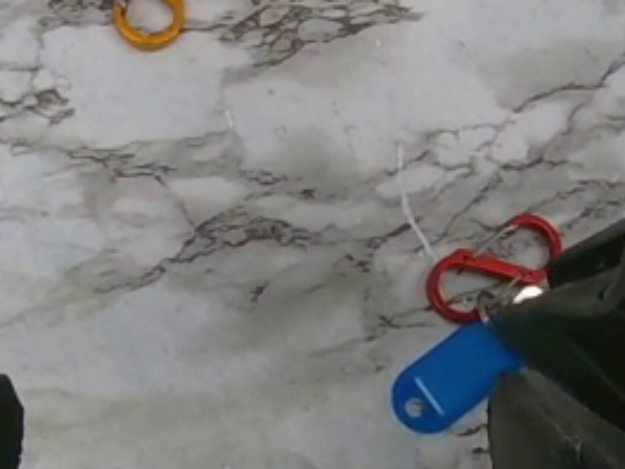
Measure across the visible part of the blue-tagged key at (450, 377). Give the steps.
Physical size ≈ 2.1 cm
Edge pixels: (430, 352), (473, 405)
Size in the image = √((473 - 430)² + (405 - 352)²) = 68 px
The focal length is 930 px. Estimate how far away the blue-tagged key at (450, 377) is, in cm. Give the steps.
Depth = focal length · physical size / size in the image = 930 · 2.1 / 68 = 28.7 cm
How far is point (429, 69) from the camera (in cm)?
31.5
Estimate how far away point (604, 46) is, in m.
0.332
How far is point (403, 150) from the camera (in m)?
0.306
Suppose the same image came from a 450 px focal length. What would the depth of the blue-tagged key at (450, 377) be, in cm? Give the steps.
Depth = focal length · physical size / size in the image = 450 · 2.1 / 68 = 13.9 cm
